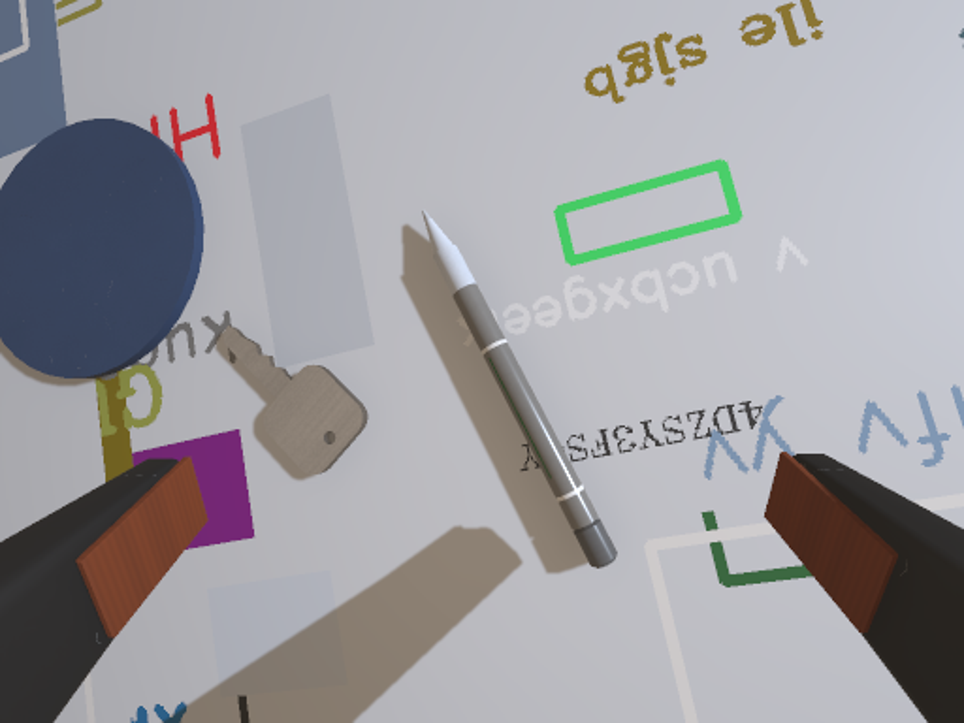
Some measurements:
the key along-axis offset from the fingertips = 2.2 inches
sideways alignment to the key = left: 2.2 inches
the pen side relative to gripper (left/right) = right
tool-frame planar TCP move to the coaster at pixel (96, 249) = left: 5.4 inches / up: 1.2 inches
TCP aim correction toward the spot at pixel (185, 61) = left: 4.3 inches / up: 3.7 inches
